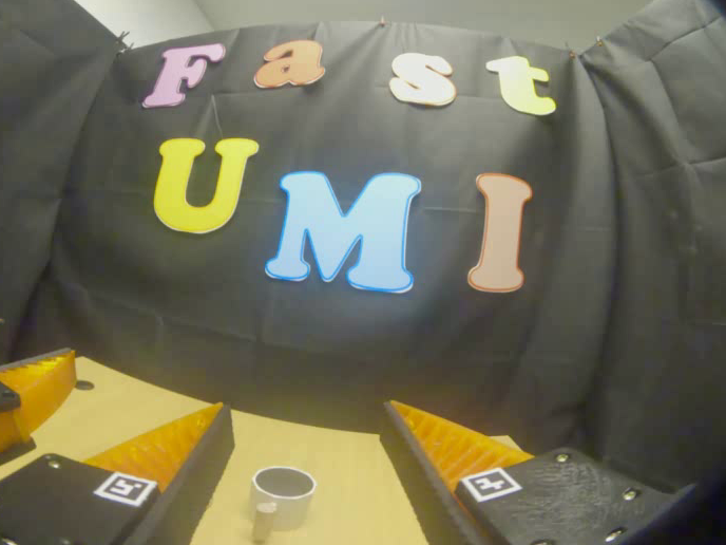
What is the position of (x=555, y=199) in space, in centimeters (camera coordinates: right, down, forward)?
(52.3, -20.6, 77.8)

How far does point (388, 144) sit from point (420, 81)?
30.0 centimetres

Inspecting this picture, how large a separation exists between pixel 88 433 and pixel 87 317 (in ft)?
1.661

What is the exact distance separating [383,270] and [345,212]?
17.7 centimetres

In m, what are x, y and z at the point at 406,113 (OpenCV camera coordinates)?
(0.136, -0.488, 0.832)

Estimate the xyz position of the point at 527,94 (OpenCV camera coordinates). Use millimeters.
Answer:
(549, -609, 835)

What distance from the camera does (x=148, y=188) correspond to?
0.774 metres

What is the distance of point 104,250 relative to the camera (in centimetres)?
73.8

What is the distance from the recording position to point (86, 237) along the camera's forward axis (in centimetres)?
74.1

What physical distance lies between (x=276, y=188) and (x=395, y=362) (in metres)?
0.547

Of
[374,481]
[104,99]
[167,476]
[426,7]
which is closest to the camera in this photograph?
[167,476]

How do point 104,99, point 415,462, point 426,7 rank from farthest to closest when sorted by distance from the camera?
point 426,7 → point 104,99 → point 415,462

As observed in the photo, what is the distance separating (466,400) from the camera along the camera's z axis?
2.417 ft

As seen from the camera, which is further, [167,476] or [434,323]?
[434,323]

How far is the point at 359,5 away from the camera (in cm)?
157.1

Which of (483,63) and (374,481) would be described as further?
(483,63)

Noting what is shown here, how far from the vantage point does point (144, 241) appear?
0.749 m

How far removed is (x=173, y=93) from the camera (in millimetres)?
844

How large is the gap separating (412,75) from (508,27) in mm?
1726

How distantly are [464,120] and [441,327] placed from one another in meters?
0.624

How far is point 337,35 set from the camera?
3.026 feet

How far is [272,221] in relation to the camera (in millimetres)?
772
